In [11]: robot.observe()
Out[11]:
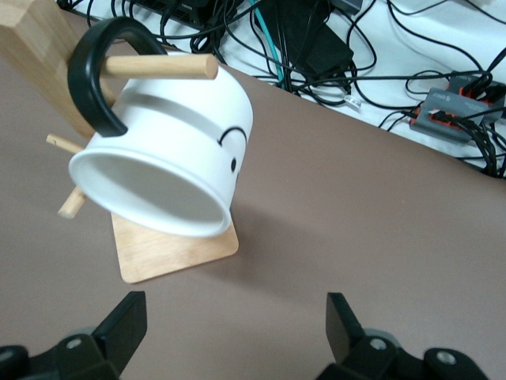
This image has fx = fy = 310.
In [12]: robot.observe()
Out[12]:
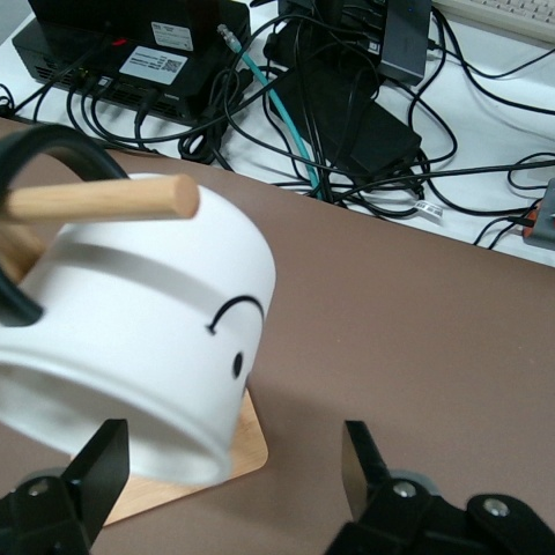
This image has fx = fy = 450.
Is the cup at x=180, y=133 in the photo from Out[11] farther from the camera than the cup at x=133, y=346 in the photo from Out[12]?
yep
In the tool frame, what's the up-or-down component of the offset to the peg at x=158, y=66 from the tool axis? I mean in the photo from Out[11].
up 118 mm
